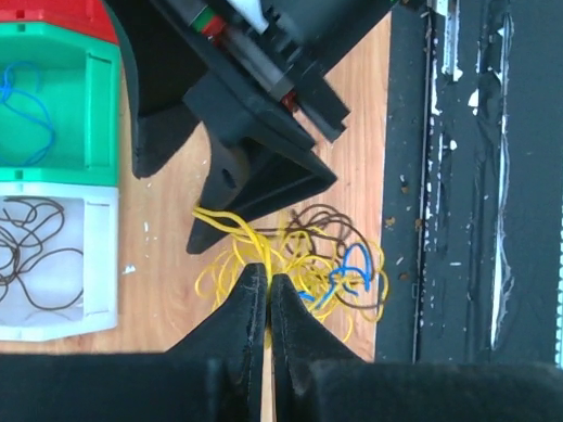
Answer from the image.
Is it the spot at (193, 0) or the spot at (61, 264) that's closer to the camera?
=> the spot at (193, 0)
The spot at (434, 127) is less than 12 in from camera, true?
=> no
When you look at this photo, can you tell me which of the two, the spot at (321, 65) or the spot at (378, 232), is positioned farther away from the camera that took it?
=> the spot at (378, 232)
